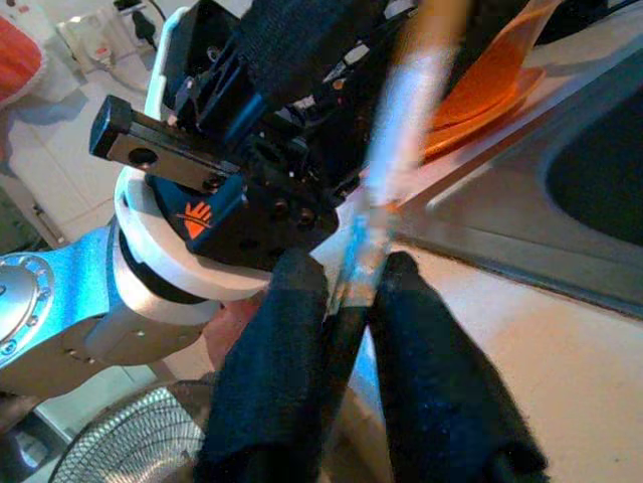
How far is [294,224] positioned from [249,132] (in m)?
0.027

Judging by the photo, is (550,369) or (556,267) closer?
(550,369)

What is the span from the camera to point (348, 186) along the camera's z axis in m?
0.139

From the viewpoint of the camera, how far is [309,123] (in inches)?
5.21

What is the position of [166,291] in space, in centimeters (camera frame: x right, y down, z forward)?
(-5.5, 2.1, 14.0)

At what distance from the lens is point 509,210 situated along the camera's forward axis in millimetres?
204

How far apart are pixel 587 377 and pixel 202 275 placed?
11.5cm

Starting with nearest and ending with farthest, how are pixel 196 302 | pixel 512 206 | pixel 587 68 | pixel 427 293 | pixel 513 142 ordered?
pixel 427 293, pixel 196 302, pixel 512 206, pixel 513 142, pixel 587 68

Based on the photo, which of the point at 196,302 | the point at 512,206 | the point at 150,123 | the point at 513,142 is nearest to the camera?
the point at 150,123

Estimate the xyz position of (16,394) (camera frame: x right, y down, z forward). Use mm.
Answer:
(-127, 68, 165)

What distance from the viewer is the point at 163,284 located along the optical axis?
0.139 m

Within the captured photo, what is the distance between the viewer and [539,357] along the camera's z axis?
0.125 m

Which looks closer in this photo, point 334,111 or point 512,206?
point 334,111

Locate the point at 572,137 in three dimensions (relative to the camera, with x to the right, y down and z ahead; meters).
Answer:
(0.162, -0.061, 0.259)

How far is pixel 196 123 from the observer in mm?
107

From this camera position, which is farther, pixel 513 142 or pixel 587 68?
pixel 587 68

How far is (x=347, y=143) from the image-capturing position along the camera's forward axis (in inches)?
5.05

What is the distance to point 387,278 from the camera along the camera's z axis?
86mm

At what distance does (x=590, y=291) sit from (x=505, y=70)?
0.242m

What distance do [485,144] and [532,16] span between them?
0.098 meters

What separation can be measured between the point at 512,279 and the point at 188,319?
127 mm

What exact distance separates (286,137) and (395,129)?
0.056 metres

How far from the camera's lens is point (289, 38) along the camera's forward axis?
0.078 metres
